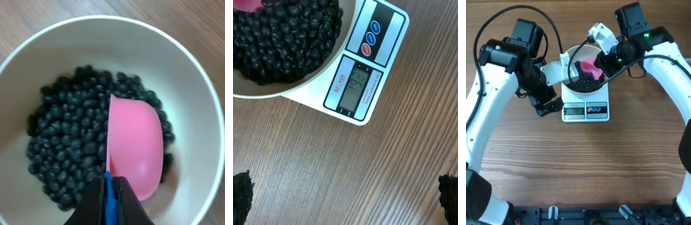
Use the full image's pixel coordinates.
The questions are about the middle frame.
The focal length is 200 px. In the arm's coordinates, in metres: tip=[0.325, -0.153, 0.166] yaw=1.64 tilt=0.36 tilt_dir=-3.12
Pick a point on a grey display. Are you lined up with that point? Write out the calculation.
Grey display: at (357, 84)
Spot straight below the gripper: (347, 126)
Offset right in the picture ≈ 0.012 m
Offset up in the picture ≈ 0.054 m
Picture right, in the arm's axes = (cos(yaw), sin(yaw)) = (cos(1.64), sin(1.64)) = (-0.069, 0.998)
Picture up, in the arm's axes = (-sin(yaw), cos(yaw)) = (-0.998, -0.069)
Move = offset right × picture right + offset up × picture up = 0.012 × (-0.069, 0.998) + 0.054 × (-0.998, -0.069) = (-0.055, 0.008) m
Goal = tip + move = (0.325, -0.153) + (-0.055, 0.008) = (0.270, -0.145) m
Distance to move = √((-0.055)² + 0.008²) = 0.056 m
Lined up (within 0.02 m)? 0.056 ≥ 0.02, so no
